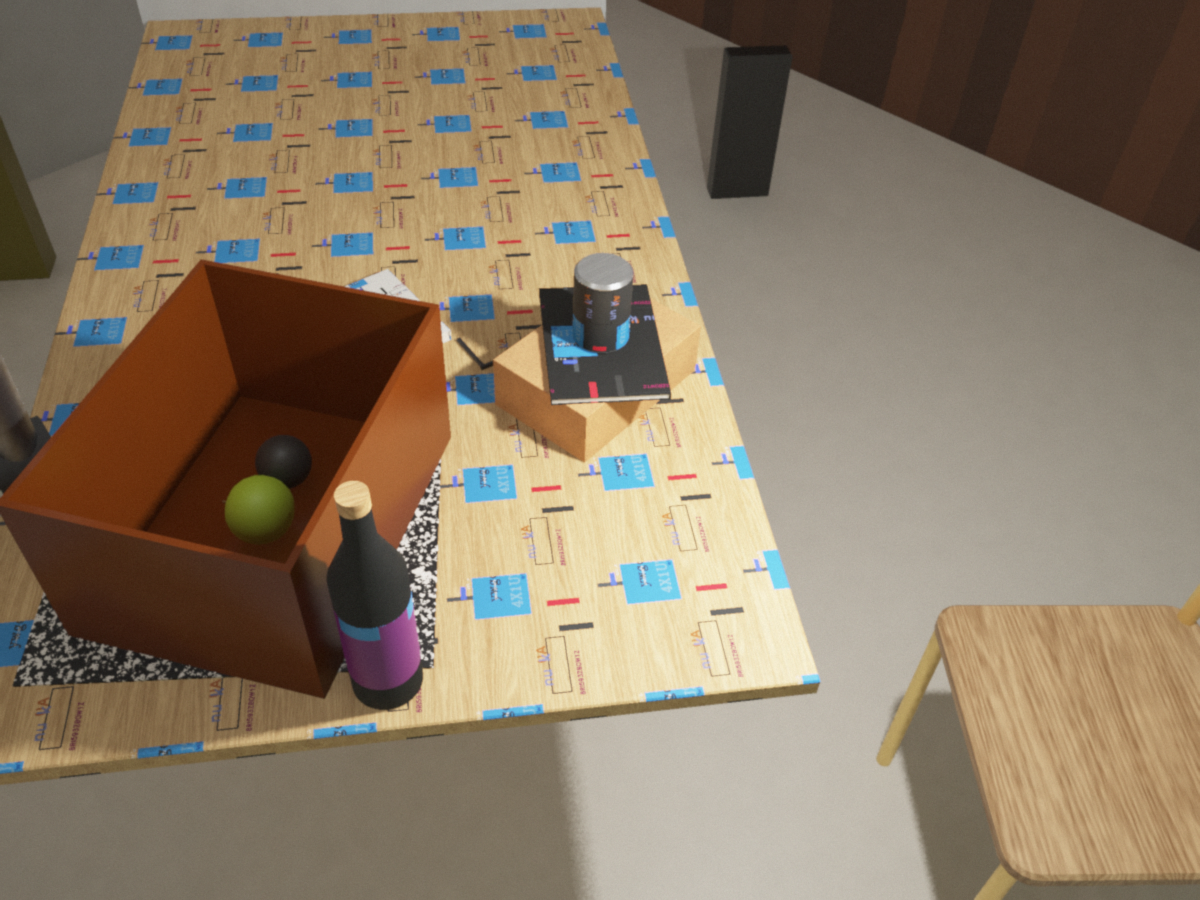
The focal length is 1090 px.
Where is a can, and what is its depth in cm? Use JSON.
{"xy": [602, 302], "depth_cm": 134.2}
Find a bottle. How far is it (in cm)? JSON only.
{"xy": [373, 607], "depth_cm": 101.2}
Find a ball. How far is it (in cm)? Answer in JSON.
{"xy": [284, 460], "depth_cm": 129.8}
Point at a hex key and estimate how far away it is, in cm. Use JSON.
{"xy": [474, 356], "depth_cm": 152.2}
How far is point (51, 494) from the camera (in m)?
1.100
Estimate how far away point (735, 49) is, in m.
3.000
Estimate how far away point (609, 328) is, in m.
1.374
